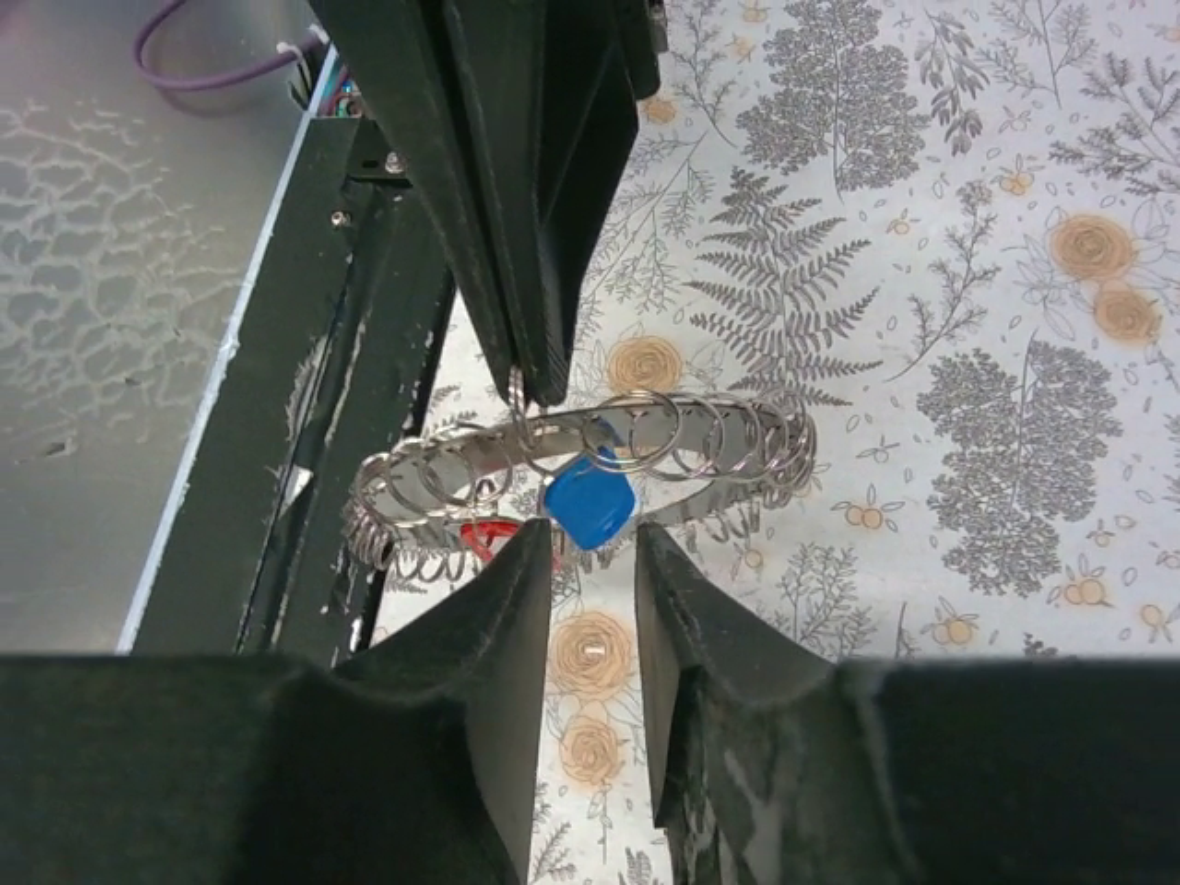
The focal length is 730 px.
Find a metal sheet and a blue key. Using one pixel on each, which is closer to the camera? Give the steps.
Metal sheet: pixel (137, 192), depth: about 47.4 cm
Blue key: pixel (587, 498), depth: about 17.1 cm
Comparison: 17.1 < 47.4
Closer to the camera: blue key
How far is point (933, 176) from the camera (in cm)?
39.4
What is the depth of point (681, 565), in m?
0.117
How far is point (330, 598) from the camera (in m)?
0.361
